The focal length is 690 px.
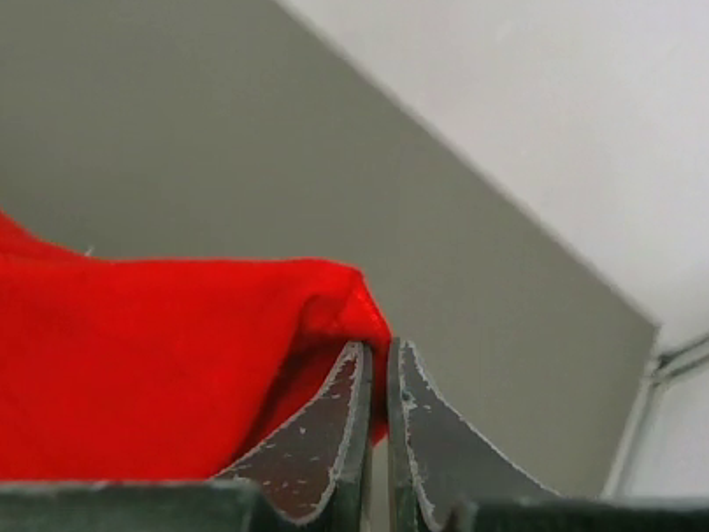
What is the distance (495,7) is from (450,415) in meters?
0.664

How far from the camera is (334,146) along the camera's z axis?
2.448ft

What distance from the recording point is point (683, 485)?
2.226ft

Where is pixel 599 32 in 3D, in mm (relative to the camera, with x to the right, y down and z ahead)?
(236, -225, 645)

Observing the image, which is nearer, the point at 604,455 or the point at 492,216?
the point at 604,455

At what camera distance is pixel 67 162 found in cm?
61.4

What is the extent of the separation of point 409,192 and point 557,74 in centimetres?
19.9

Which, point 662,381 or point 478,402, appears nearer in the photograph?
point 478,402

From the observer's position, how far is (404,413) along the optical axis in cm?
10.0

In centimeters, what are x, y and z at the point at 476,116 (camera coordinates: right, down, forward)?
(14.1, -17.2, 78.3)

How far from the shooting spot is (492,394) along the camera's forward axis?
68.1cm

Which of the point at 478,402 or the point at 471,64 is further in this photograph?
the point at 471,64

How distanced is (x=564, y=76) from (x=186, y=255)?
415 millimetres

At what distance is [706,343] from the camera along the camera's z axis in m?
0.792

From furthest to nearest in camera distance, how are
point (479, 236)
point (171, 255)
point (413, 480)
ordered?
point (479, 236) > point (171, 255) > point (413, 480)

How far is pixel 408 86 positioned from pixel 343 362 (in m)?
0.723

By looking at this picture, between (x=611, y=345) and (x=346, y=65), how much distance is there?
0.450 meters

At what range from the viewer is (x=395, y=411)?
4.05 inches

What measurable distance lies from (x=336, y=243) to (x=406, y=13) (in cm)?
26.9

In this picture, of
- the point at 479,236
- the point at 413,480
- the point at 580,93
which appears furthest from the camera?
the point at 479,236

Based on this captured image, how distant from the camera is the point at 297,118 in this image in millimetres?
744

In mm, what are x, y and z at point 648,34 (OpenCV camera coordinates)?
(274, -216, 620)

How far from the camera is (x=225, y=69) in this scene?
2.413 feet
